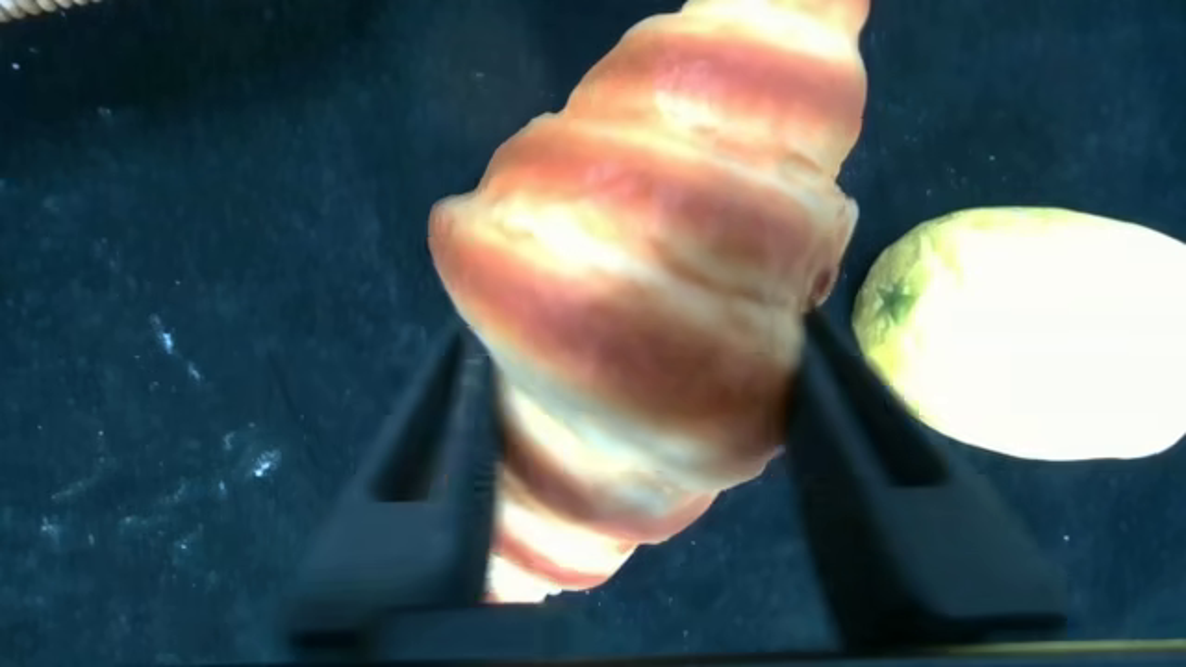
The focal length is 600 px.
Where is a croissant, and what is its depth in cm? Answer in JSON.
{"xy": [649, 315], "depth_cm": 8.6}
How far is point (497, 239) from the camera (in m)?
0.092
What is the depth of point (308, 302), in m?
0.141
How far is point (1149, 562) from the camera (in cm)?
22.1
